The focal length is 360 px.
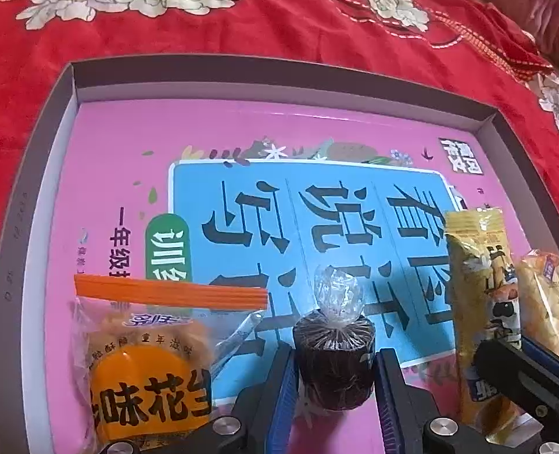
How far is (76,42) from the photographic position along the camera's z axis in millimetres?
200

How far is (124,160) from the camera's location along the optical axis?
16.6 centimetres

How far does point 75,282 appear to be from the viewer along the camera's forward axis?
4.54 inches

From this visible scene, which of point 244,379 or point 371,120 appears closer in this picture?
point 244,379

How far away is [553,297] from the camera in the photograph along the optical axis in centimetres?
14.9

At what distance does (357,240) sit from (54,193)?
0.150 meters

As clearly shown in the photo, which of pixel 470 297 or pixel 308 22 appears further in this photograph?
pixel 308 22

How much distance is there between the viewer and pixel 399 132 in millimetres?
227

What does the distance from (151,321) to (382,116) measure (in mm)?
196

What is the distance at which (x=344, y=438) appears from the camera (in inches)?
4.84

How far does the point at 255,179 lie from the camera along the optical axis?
0.178 metres

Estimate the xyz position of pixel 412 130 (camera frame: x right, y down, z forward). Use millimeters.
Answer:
(90, -69, 232)

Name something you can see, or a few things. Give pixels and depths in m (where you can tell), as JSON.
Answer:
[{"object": "tray", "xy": [27, 239]}, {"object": "dark wrapped cake", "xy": [334, 361], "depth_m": 0.102}]

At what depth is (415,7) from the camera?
0.347m

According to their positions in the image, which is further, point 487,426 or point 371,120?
point 371,120

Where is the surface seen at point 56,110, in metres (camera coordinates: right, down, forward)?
(-0.113, -0.060, 0.147)

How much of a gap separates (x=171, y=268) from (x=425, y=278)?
123 mm

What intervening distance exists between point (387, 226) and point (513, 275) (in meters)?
0.073
